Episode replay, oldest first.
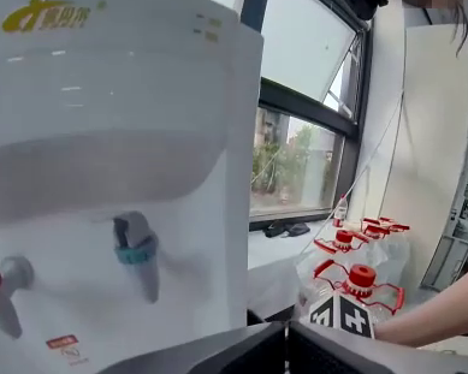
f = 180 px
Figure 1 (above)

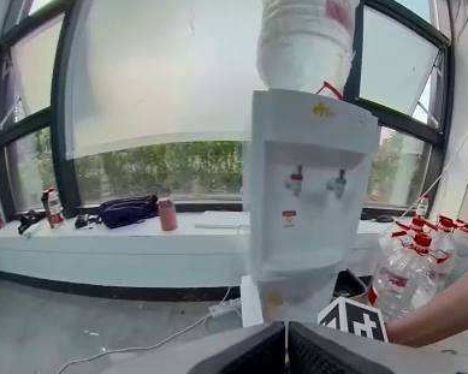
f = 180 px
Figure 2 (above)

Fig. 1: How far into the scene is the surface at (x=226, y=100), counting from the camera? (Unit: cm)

Maybe 12.7cm.

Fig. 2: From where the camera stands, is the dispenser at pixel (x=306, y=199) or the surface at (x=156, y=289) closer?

The dispenser at pixel (x=306, y=199) is closer.

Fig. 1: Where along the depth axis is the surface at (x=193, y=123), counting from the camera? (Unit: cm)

12.1cm or so.

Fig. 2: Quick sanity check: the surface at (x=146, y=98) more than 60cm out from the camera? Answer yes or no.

Yes

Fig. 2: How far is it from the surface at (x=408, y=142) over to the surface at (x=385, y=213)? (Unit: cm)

Around 57.3cm.

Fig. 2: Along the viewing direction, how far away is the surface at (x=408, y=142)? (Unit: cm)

That's 95.9cm.

